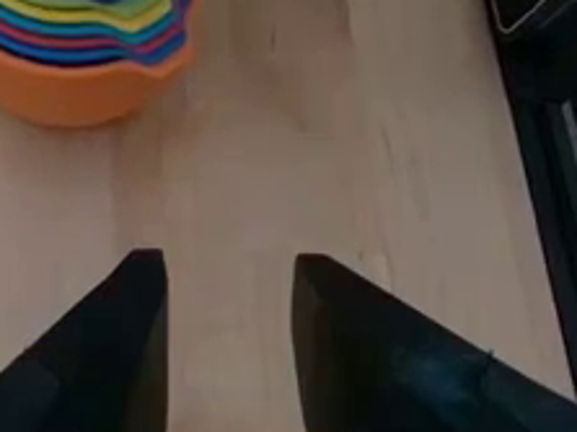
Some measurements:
**Question:** Depth of the surface at (335, 135) from the viewer? Roughly is fine.
**Answer:** About 12 inches

**Question:** I'd like the distance from the camera to the surface at (19, 125). Roughly is fine.
**Answer:** About 11 inches

**Question:** Quick one: how much further out is the surface at (257, 272) than the surface at (42, 58)? Roughly is fine.
**Answer:** About 2 inches

**Question:** From this vantage point, how far off is the surface at (454, 73)? Roughly is fine.
**Answer:** About 13 inches

**Question:** Estimate how far from the lens the surface at (573, 394) is. Roughly is fine.
**Answer:** About 12 inches

**Question:** For the log: distance between the surface at (257, 272) and the surface at (573, 394)? Roughly is fine.
**Answer:** About 4 inches

